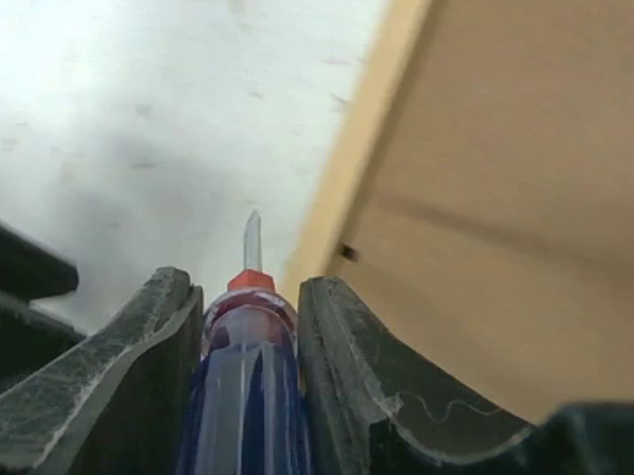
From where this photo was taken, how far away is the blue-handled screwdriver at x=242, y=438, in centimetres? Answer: The blue-handled screwdriver at x=242, y=438 appears at a camera distance of 10.8 centimetres.
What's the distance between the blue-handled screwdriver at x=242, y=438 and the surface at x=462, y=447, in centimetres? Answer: Between the blue-handled screwdriver at x=242, y=438 and the surface at x=462, y=447, the distance is 4.5 centimetres.
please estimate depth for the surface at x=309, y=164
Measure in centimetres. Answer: Relative to the camera, the surface at x=309, y=164 sits at a depth of 30.2 centimetres.
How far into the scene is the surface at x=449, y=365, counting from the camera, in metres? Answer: The surface at x=449, y=365 appears at a camera distance of 0.253 metres.
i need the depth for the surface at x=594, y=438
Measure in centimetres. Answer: In camera coordinates, the surface at x=594, y=438 has a depth of 3.4 centimetres.
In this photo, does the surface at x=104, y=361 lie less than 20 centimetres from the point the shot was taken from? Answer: Yes
